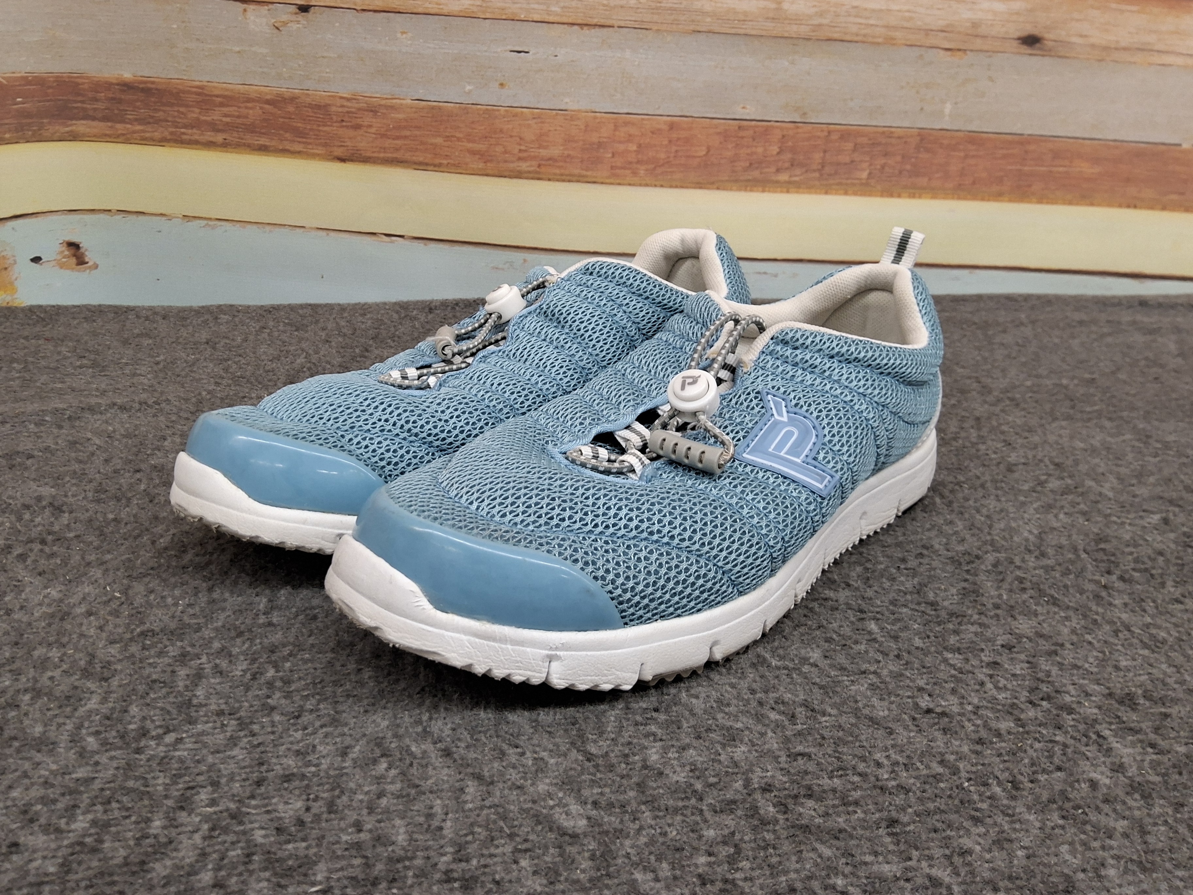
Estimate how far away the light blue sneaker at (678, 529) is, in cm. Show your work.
Edges: (326, 592), (919, 239)
Actual size across the line of sight ≈ 23.7 cm
Size in the image = √((919 - 326)² + (592 - 239)²) = 690 px
Focal length ≈ 860 px
Depth = focal length · actual size / size in the image = 860 · 23.7 / 690 = 29.5 cm
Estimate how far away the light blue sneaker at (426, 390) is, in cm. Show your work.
Edges: (184, 515), (740, 273)
Actual size across the line of sight ≈ 25.8 cm
Size in the image = √((740 - 184)² + (515 - 273)²) = 606 px
Depth = focal length · actual size / size in the image = 860 · 25.8 / 606 = 36.6 cm
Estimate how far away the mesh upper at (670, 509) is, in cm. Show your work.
Edges: (437, 609), (939, 323)
Actual size across the line of sight ≈ 20.2 cm
Size in the image = √((939 - 437)² + (609 - 323)²) = 578 px
Depth = focal length · actual size / size in the image = 860 · 20.2 / 578 = 30.1 cm
